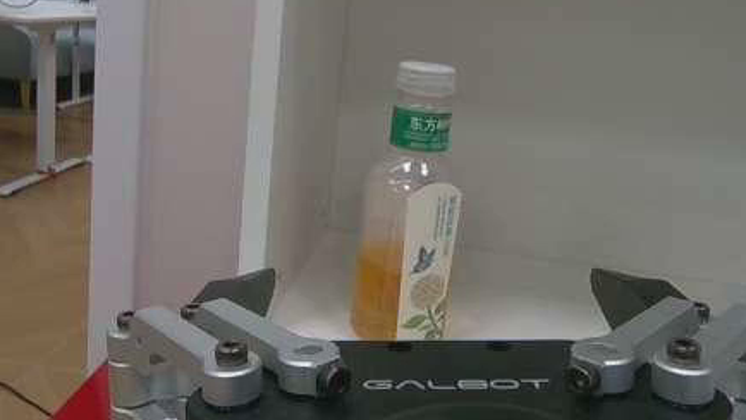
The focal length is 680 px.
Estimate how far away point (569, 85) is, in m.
0.66
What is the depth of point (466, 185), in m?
0.68
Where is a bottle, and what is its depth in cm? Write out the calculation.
Position in the image: (409, 195)
Edge pixels: (365, 197), (459, 207)
Span in pixels = √((459 - 365)² + (207 - 197)²) = 95 px
Physical span ≈ 6.5 cm
Distance from the camera = focal length × physical span / span in pixels = 680 × 6.5 / 95 = 46.5 cm
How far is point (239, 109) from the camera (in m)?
0.71
